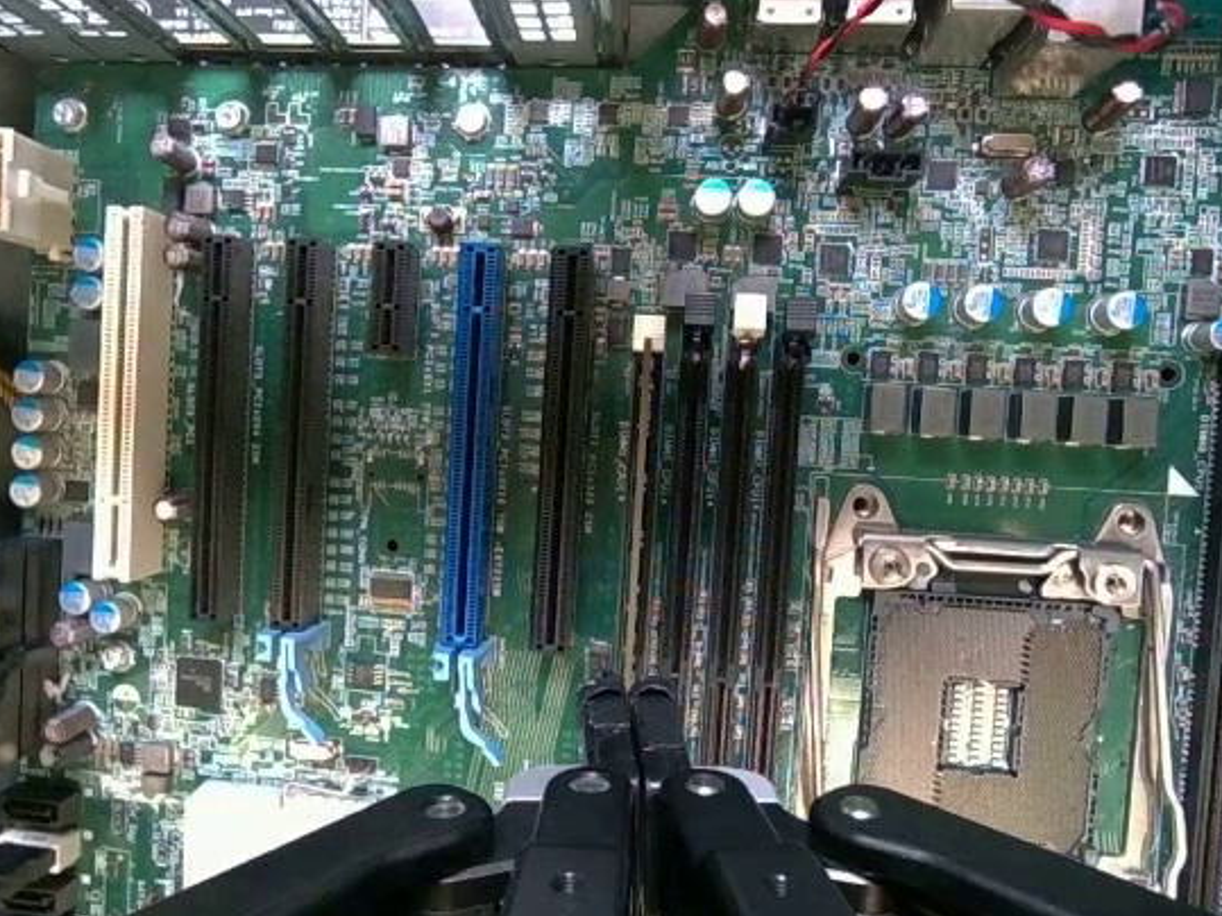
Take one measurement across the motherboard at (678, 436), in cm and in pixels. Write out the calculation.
Real span ≈ 27.2 cm
Edge pixels: (18, 456), (1219, 421)
Apparent span = √((1219 - 18)² + (456 - 421)²) = 1202 px
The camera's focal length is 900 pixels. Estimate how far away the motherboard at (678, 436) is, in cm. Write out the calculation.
Distance from the camera = focal length × real span / apparent span = 900 × 27.2 / 1202 = 20.4 cm
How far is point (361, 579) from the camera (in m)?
0.213
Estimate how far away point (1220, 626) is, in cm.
18.5
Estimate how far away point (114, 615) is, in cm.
21.1
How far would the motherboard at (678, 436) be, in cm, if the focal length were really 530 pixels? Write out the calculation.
Distance from the camera = focal length × real span / apparent span = 530 × 27.2 / 1202 = 12.0 cm
